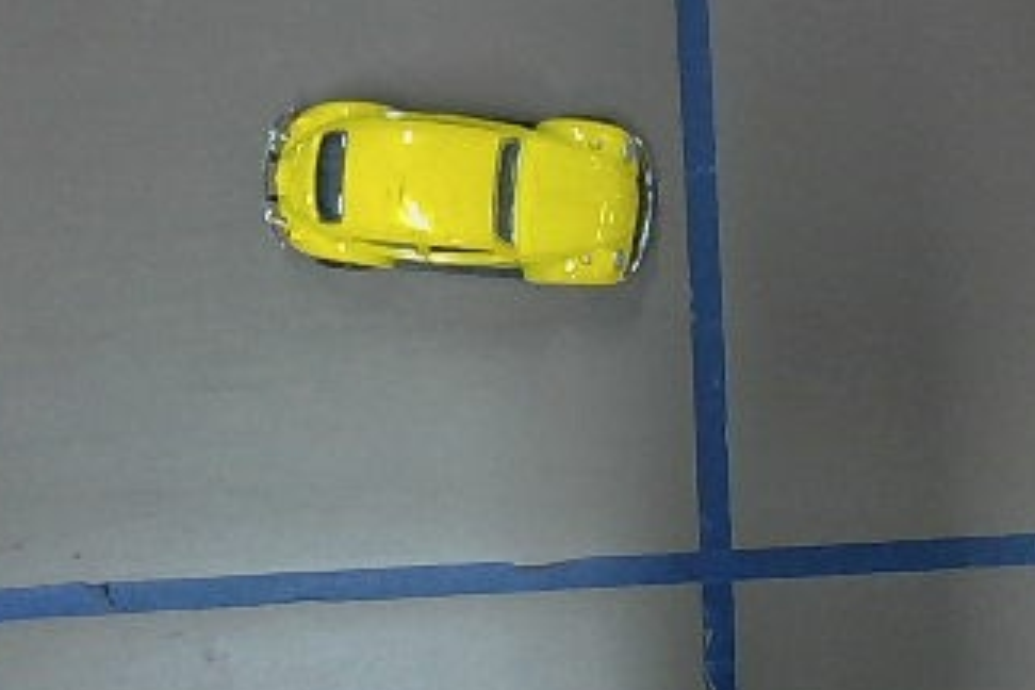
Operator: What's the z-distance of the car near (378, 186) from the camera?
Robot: Roughly 0.421 meters
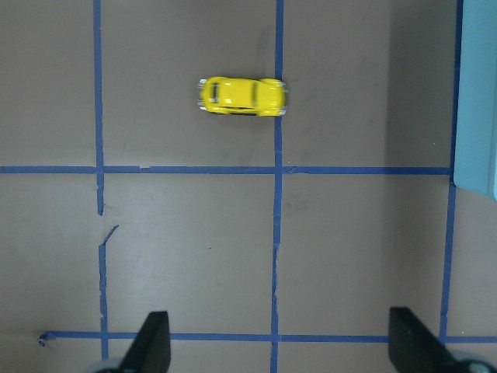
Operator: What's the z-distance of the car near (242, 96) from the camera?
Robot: Roughly 0.463 meters
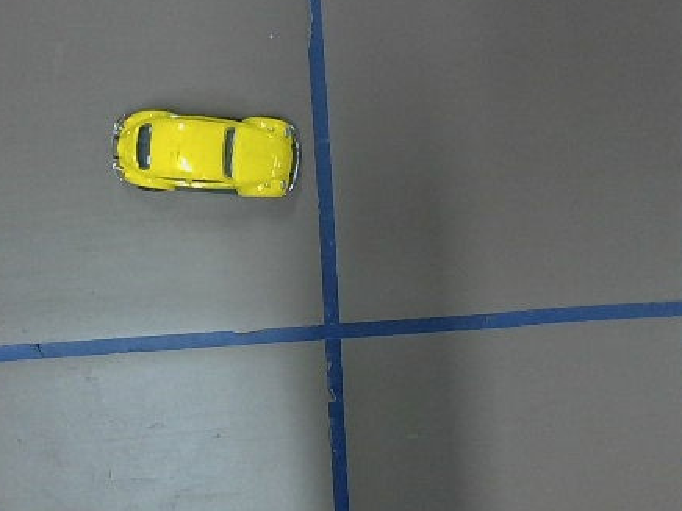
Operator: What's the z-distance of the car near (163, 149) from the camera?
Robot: Roughly 0.426 meters
